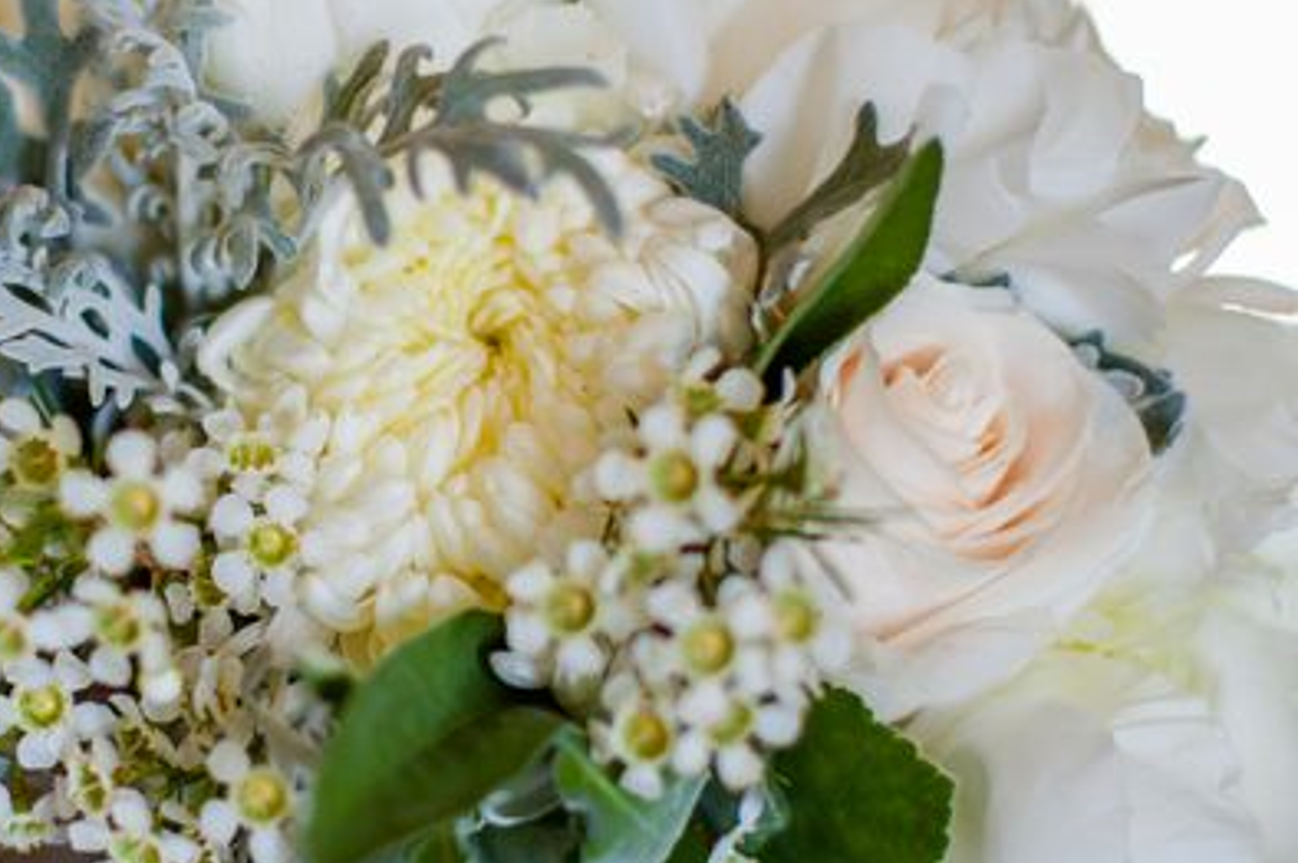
the camera and the white chrysanthemum more than 700 millimeters apart?
[A] Yes
[B] No
[B] No
Report the depth value at the peach rose @ x=970, y=489.
[A] 90 millimeters
[B] 165 millimeters
[C] 304 millimeters
[D] 561 millimeters
[D] 561 millimeters
Would you say the spot at pixel x=242, y=528 lies more than 300 millimeters from where the camera is?
[A] No
[B] Yes
[B] Yes
depth of the spot at pixel x=176, y=518
[A] 1800 millimeters
[B] 574 millimeters
[C] 1017 millimeters
[D] 324 millimeters
[B] 574 millimeters
Depth estimate for the spot at pixel x=792, y=370, please.
[A] 579 millimeters
[B] 379 millimeters
[A] 579 millimeters
Looking at this photo, what's the depth of the spot at pixel x=680, y=706?
[A] 546 millimeters
[B] 1066 millimeters
[C] 143 millimeters
[D] 279 millimeters
[A] 546 millimeters
Please give distance of the peach rose @ x=970, y=489 from the spot at pixel x=176, y=518.
[A] 227 millimeters
[B] 113 millimeters
[C] 458 millimeters
[D] 56 millimeters
[B] 113 millimeters
